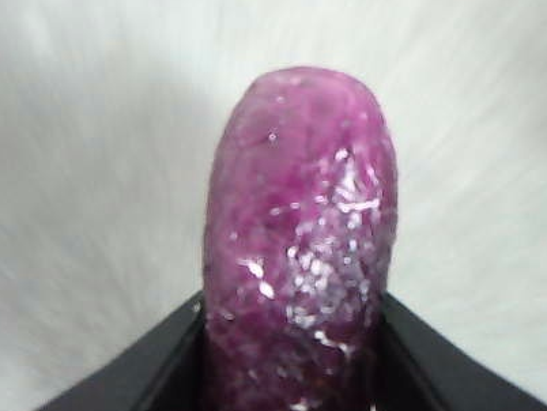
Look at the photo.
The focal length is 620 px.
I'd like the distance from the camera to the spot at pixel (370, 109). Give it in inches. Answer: 4.1in
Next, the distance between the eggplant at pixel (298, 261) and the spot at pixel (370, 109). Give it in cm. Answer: 3.0cm
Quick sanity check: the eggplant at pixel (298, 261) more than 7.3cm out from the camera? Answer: yes
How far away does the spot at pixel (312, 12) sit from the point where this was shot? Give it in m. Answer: 0.309m
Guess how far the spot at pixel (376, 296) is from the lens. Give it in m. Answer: 0.104m
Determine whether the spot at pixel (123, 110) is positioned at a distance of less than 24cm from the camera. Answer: no
